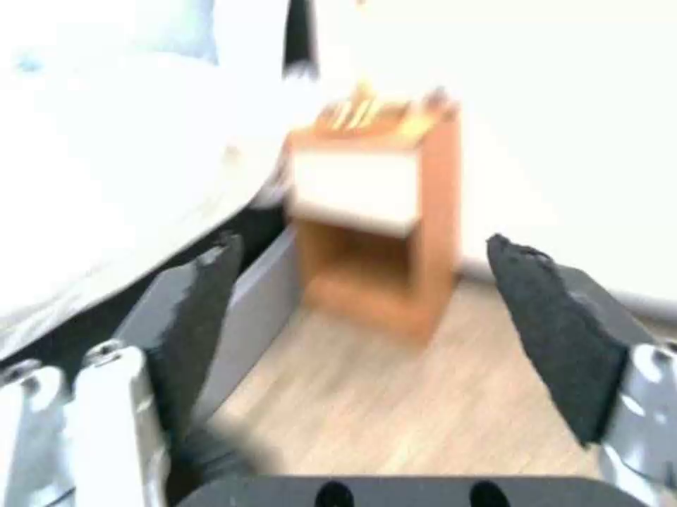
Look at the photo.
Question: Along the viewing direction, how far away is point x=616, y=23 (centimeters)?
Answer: 74.3

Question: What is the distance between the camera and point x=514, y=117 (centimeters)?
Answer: 90.0

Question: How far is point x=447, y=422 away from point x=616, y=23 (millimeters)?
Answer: 755

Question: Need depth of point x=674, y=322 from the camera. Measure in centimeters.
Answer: 84.2

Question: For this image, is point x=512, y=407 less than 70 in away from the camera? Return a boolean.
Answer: True

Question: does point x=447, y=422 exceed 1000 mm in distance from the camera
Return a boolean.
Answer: False

